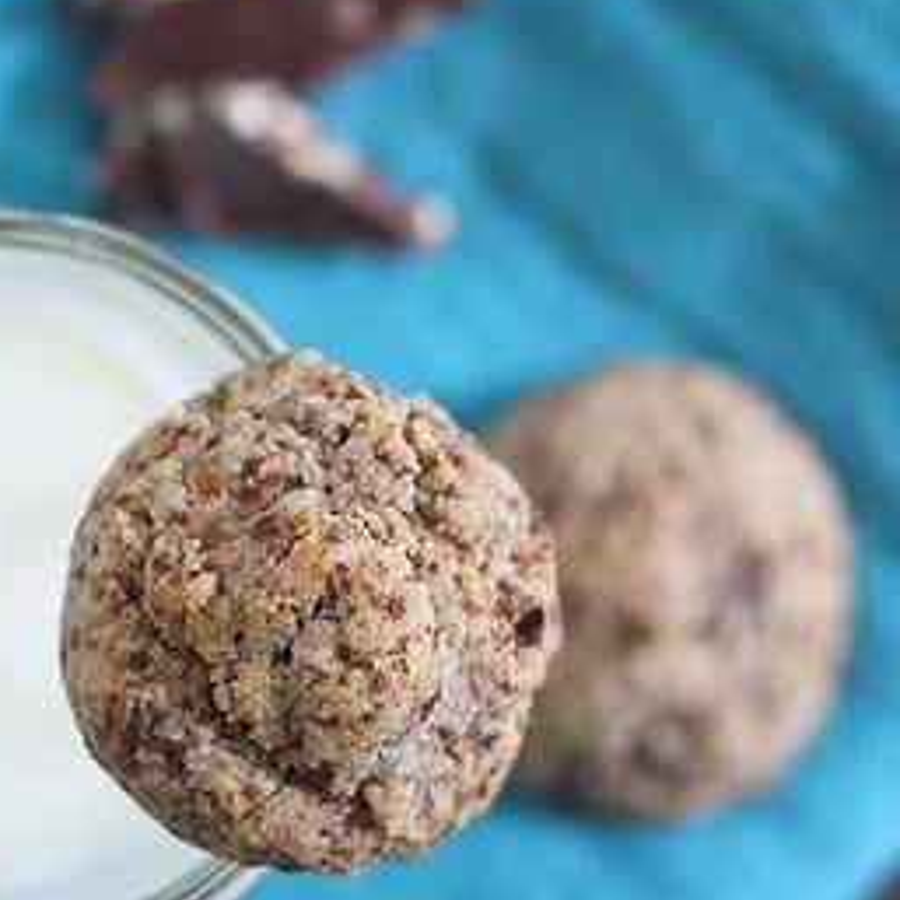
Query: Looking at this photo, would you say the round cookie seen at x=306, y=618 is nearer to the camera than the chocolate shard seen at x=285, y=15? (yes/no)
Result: Yes.
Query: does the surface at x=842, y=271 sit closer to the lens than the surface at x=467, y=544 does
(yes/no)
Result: No.
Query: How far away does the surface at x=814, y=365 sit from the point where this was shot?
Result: 46.0 cm.
